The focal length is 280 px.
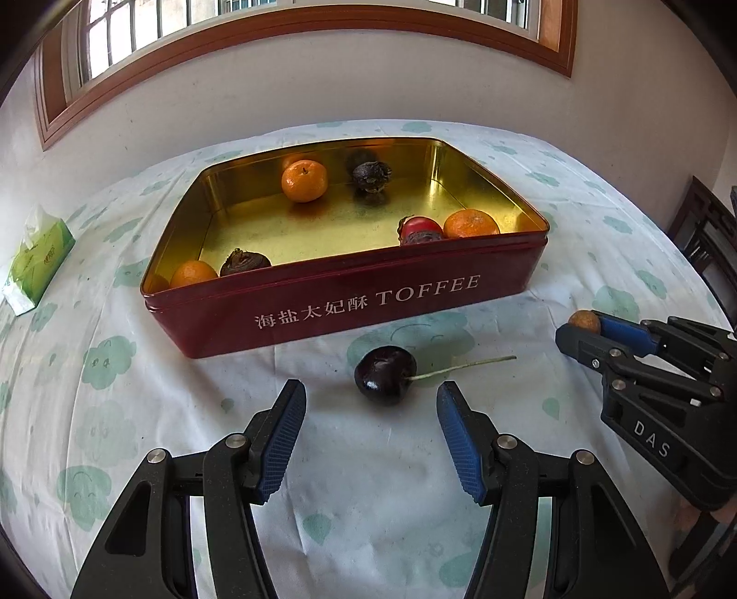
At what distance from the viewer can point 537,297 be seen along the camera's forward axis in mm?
172

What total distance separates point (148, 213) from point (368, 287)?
1.081 ft

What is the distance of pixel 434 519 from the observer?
92mm

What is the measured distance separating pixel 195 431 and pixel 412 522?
10.9 centimetres

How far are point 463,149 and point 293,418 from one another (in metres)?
0.435

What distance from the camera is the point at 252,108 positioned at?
468mm

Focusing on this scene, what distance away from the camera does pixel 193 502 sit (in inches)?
3.49

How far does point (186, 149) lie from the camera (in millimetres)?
484

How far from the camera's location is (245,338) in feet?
0.453

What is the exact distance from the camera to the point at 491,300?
0.170m

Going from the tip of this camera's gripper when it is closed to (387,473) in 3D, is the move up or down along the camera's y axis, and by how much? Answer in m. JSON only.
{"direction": "down", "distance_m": 0.034}

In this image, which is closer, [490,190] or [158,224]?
[490,190]

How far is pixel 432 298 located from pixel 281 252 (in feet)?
0.378

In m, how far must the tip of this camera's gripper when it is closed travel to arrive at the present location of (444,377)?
0.038

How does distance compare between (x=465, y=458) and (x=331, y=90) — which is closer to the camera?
(x=465, y=458)

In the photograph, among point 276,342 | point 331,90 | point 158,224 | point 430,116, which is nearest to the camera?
point 276,342

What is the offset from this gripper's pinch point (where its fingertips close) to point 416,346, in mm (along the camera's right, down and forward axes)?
(24, -17, 18)

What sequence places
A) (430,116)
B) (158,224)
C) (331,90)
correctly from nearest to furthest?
(158,224) < (331,90) < (430,116)

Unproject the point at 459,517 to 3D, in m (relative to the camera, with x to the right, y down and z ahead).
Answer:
(0.037, 0.086, 0.092)

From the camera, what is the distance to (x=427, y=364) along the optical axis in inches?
5.55

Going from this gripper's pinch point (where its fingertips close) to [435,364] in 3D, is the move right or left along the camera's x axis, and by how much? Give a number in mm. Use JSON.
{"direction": "right", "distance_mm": 34}

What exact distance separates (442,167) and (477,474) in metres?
0.274

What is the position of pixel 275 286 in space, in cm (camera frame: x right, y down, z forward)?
(-4.1, -1.1, 11.8)

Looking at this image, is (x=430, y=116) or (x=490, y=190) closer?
(x=490, y=190)

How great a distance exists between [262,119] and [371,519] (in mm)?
695

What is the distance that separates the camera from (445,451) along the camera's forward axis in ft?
0.368

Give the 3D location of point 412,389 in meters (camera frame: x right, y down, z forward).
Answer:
(0.020, 0.037, 0.133)
